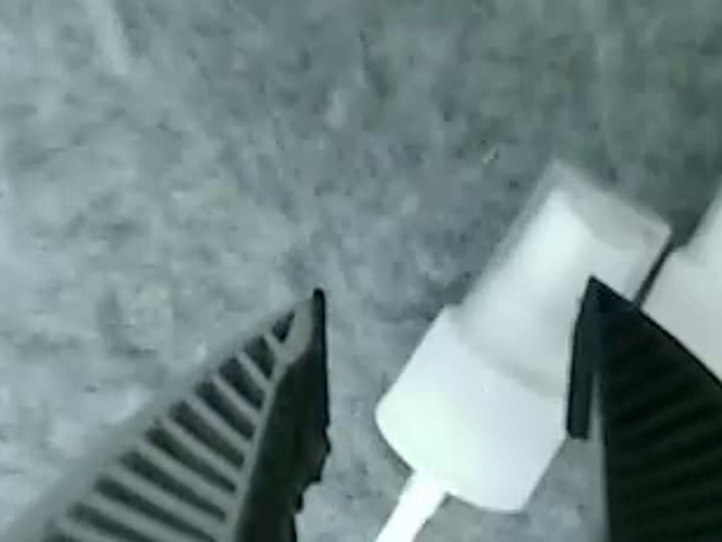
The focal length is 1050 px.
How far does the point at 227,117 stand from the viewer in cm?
15.1

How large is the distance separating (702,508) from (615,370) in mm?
23

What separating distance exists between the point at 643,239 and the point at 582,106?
20mm

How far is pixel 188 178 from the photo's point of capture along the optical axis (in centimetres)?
15.5

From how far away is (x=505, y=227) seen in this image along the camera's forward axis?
0.493ft

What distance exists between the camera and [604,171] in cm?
14.6

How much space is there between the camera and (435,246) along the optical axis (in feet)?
0.500

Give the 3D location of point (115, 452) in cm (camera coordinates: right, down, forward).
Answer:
(-2.3, 1.7, 10.5)

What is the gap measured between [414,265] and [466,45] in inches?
1.28

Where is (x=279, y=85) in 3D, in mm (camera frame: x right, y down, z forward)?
(-12, -26, 149)

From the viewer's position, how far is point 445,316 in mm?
150

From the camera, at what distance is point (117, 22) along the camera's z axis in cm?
15.0

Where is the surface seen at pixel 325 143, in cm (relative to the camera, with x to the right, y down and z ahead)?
(-0.5, -1.8, 15.0)

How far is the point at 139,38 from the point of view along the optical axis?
0.150 meters

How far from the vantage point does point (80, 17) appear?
0.494 feet

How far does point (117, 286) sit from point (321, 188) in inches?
1.36

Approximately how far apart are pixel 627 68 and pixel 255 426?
0.072 meters
